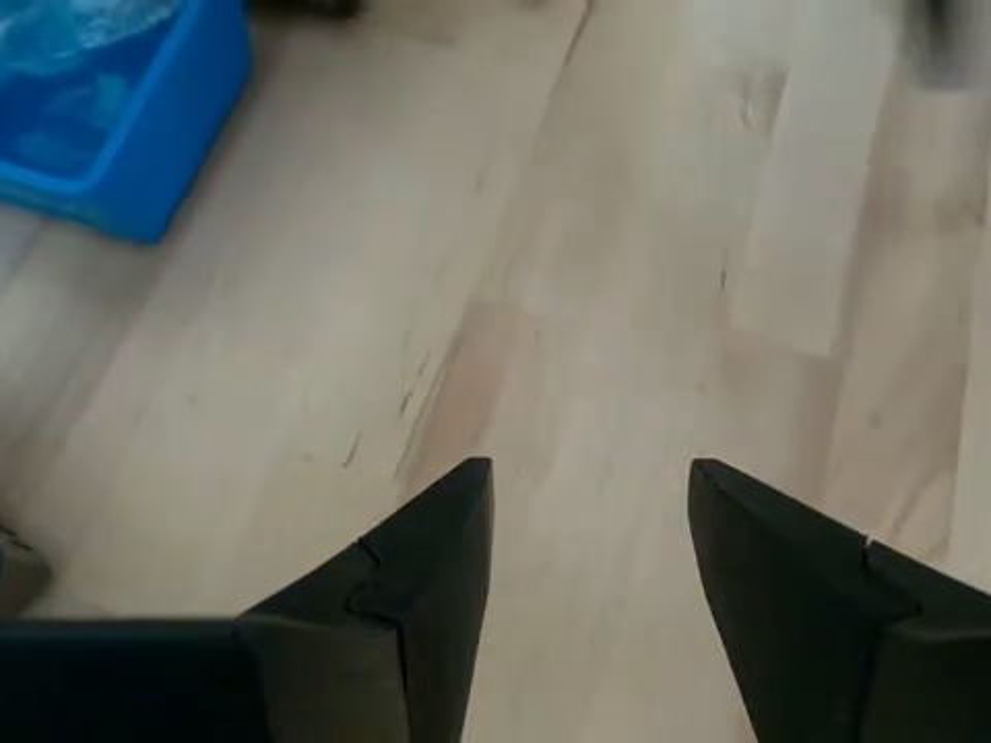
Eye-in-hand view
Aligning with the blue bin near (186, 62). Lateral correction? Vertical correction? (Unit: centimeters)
12.3 cm left / 7.8 cm up
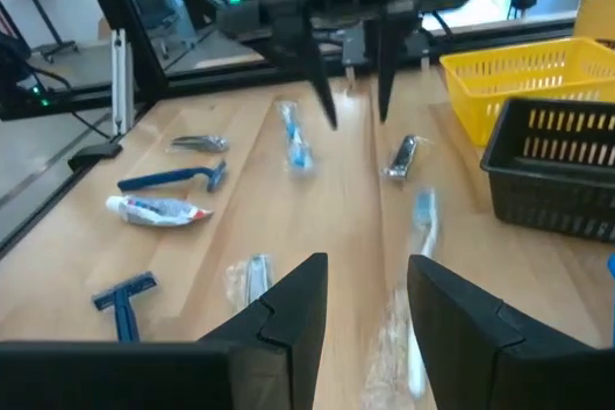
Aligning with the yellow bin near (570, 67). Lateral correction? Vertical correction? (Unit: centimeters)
23.6 cm right / 5.1 cm up
